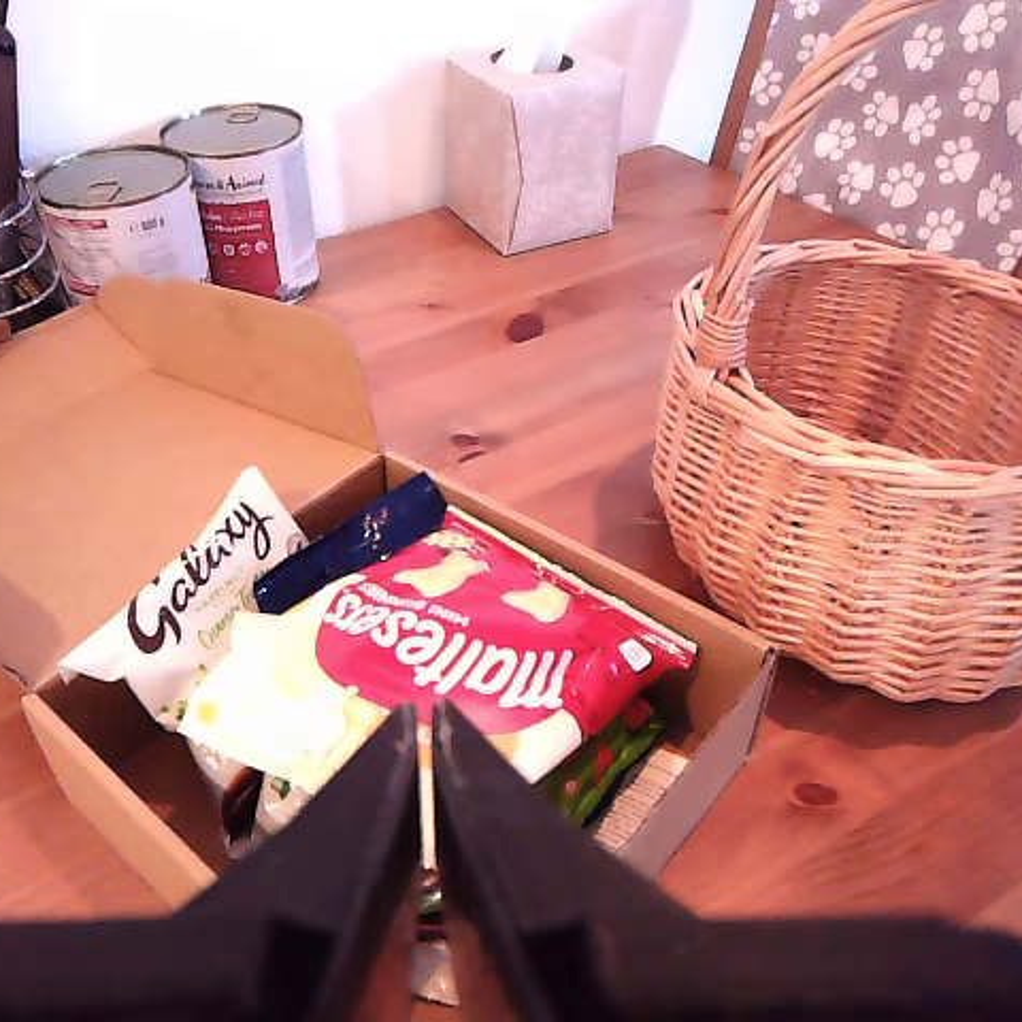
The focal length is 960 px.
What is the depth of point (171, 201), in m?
0.600
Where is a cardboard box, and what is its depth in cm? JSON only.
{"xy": [103, 514], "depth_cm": 44.6}
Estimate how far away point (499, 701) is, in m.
0.326
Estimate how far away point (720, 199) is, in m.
0.814
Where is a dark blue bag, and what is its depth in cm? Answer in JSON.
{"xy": [345, 544], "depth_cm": 41.2}
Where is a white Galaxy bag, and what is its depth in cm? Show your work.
Location: (196, 607)
Edge pixels: (128, 685), (290, 515)
Size in the image = √((290 − 128)² + (685 − 515)²) = 235 px
True size ≈ 9.6 cm
Depth = focal length × true size / size in the image = 960 × 9.6 / 235 = 39.2 cm
